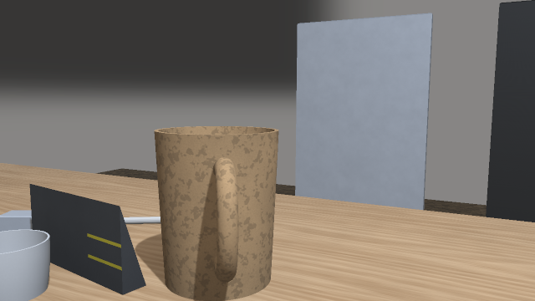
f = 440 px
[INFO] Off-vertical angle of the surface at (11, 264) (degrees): 2
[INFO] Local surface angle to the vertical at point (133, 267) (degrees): 0
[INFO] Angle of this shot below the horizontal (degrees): 7
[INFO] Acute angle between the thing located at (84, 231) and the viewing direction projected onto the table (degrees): 53
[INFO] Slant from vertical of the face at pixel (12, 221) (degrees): 3
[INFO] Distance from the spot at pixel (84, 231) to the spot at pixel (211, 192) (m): 0.090
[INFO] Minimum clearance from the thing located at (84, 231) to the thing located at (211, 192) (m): 0.011
